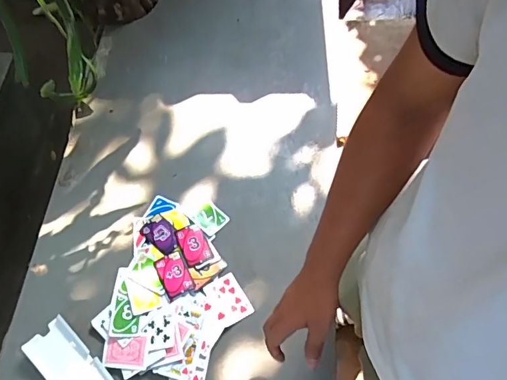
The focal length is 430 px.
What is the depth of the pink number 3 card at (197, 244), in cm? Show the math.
Edge pixels: (187, 226), (202, 265)
True size ≈ 8.2 cm
Apparent size = √((202 - 187)² + (265 - 226)²) = 42 px
Distance from the camera = focal length × true size / apparent size = 430 × 8.2 / 42 = 84.0 cm
